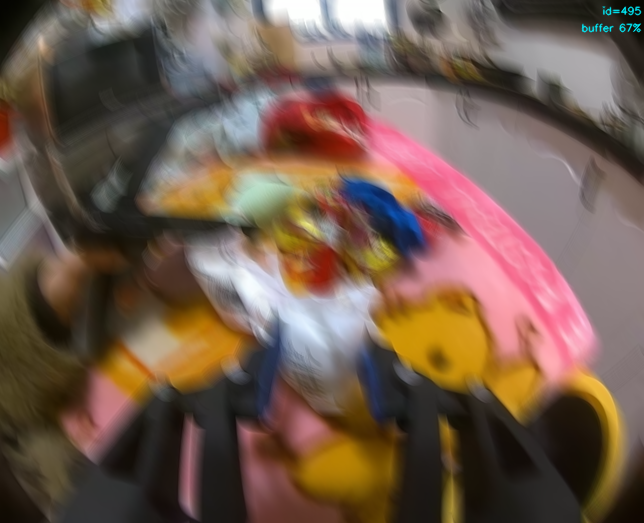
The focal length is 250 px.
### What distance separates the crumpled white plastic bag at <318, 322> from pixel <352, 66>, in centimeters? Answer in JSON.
{"answer_cm": 191.7}

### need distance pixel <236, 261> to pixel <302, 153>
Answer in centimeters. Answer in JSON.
{"answer_cm": 38.2}

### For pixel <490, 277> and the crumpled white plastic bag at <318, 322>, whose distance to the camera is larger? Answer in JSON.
{"answer": "pixel <490, 277>"}

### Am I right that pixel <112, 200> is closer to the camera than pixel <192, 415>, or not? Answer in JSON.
{"answer": false}

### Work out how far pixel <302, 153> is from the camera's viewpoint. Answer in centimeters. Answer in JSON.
{"answer_cm": 47.4}

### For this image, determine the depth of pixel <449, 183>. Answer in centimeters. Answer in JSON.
{"answer_cm": 33.7}

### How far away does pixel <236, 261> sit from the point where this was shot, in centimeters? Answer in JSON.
{"answer_cm": 16.7}

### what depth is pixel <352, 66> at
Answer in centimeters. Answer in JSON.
{"answer_cm": 134.9}

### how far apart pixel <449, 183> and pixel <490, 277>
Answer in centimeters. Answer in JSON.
{"answer_cm": 20.3}

